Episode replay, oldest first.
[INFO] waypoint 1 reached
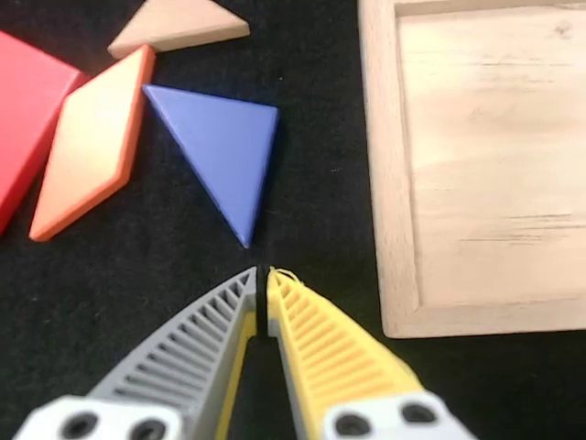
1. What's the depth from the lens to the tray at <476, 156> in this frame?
about 14 centimeters
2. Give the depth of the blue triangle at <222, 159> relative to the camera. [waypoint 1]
about 14 centimeters
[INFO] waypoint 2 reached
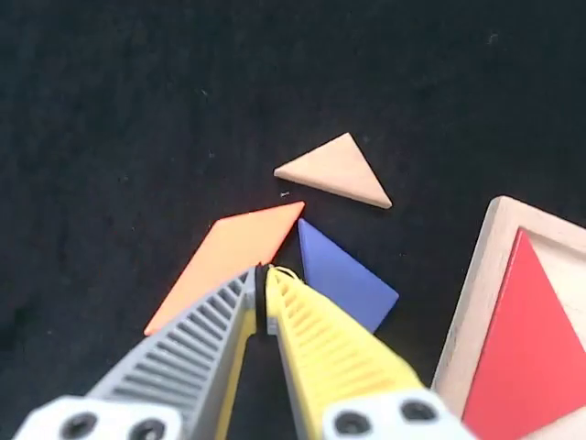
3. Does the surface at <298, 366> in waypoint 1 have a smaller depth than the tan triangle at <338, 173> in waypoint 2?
yes
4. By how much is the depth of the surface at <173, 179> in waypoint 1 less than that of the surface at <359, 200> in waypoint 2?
2 centimeters
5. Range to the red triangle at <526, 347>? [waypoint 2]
about 16 centimeters
